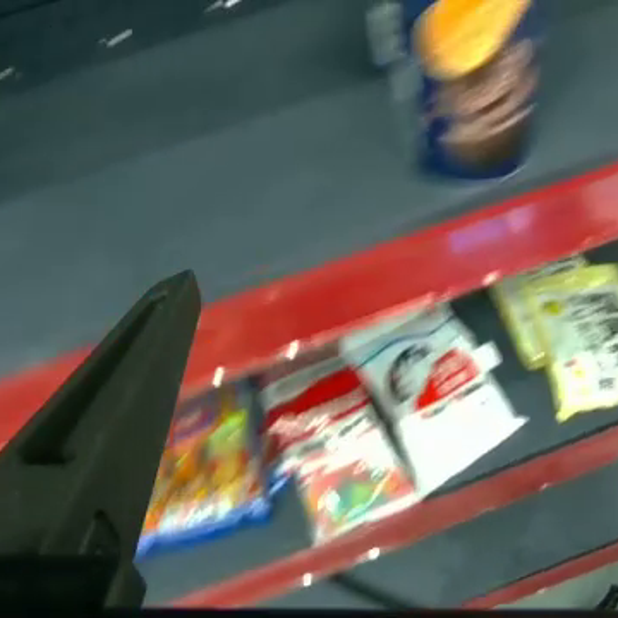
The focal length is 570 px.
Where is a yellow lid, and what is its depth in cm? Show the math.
Pixel: (466, 26)
Endpoints: (416, 39), (507, 39)
Size in the image = 507 - 416 = 91 px
Real size ≈ 3.8 cm
Depth = focal length × real size / size in the image = 570 × 3.8 / 91 = 23.8 cm
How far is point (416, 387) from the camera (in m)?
0.650
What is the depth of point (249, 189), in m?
0.329
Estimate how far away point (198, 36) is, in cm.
46.1
